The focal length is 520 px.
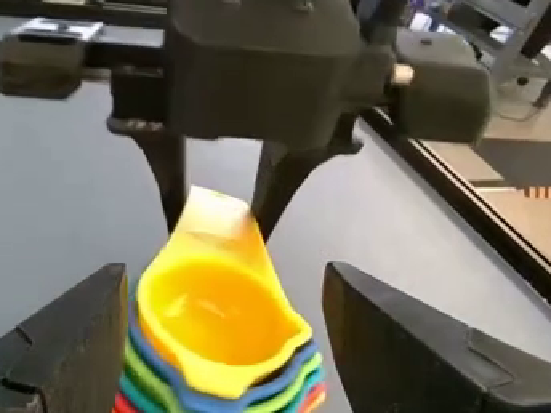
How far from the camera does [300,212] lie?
16.54 inches

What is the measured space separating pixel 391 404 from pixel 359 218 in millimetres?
358

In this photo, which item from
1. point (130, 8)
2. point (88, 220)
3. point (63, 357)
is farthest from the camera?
point (130, 8)

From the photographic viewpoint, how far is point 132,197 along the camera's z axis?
1.208ft

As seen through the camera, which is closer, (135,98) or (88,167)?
(135,98)

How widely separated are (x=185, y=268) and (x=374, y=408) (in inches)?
4.12

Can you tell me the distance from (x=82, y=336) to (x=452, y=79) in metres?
0.164

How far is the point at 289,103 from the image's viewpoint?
0.473 feet

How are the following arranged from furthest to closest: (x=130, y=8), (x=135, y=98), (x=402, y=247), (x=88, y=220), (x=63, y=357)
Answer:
(x=130, y=8) → (x=402, y=247) → (x=88, y=220) → (x=135, y=98) → (x=63, y=357)

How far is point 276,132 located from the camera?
14.9cm

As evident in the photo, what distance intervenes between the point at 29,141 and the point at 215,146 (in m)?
0.155

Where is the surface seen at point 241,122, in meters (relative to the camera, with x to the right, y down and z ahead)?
(-0.010, -0.023, 0.147)

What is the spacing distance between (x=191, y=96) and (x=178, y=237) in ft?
0.231

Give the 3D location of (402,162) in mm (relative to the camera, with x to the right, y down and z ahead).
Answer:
(121, -43, 541)

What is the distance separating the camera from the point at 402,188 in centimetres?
50.0

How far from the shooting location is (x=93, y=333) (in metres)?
0.073

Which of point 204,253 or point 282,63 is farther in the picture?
point 204,253

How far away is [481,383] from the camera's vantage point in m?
0.067

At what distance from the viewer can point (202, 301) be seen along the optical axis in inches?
7.30

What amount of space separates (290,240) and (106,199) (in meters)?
0.135

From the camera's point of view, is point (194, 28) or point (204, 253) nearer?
point (194, 28)

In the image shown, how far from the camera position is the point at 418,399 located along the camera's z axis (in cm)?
7.8

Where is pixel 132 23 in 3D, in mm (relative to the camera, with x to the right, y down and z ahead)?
(-171, -220, 611)
